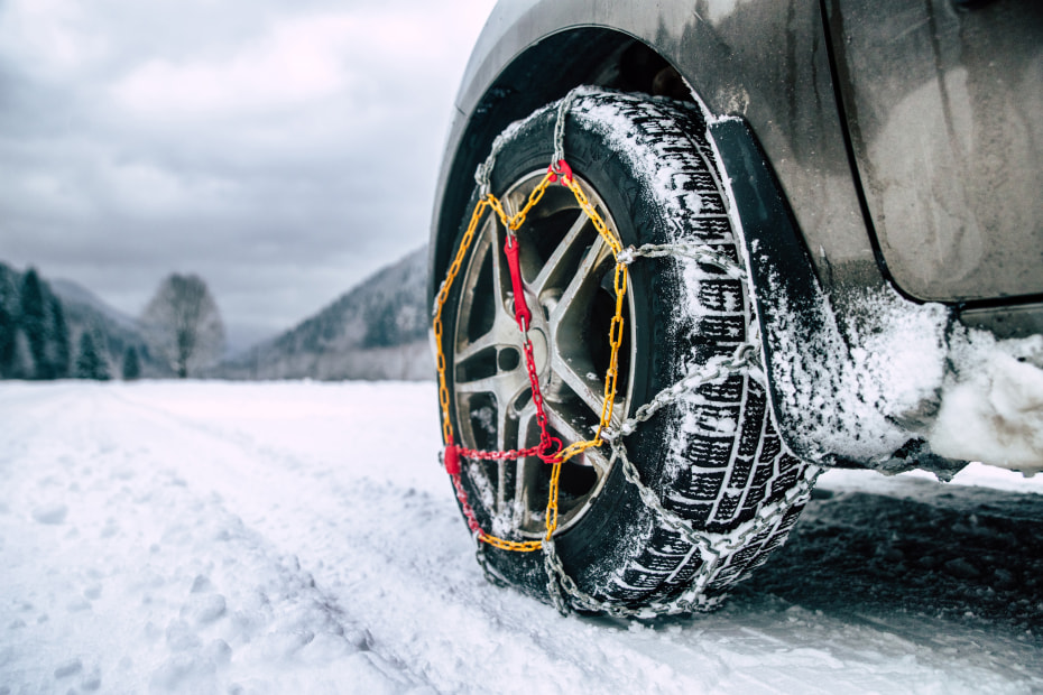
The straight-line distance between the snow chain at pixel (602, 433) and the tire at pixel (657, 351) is 13.5 centimetres.
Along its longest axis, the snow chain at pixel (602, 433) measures 61.5 centimetres.
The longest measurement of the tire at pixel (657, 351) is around 63.5 centimetres.
